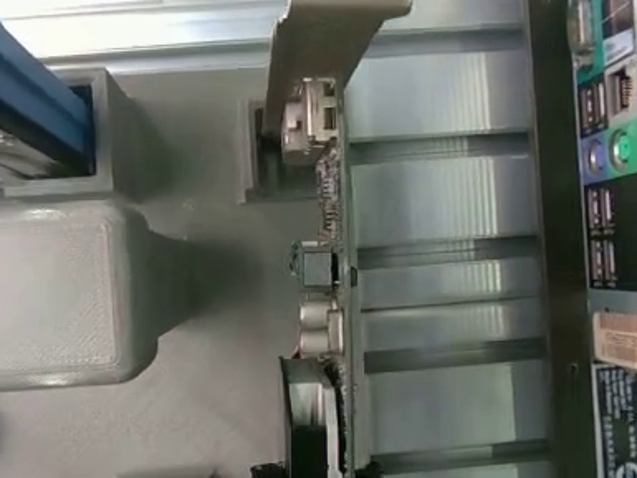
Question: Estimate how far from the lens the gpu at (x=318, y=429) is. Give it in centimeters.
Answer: Looks like 13 cm.

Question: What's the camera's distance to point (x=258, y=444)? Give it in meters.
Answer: I'd say 0.24 m.

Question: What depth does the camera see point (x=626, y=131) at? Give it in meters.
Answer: It's about 0.21 m away.

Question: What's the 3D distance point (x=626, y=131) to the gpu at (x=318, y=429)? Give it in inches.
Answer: They're about 6 in apart.

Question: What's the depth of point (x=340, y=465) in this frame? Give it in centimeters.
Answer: Depth: 13 cm.

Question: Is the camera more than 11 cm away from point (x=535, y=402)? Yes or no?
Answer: Yes

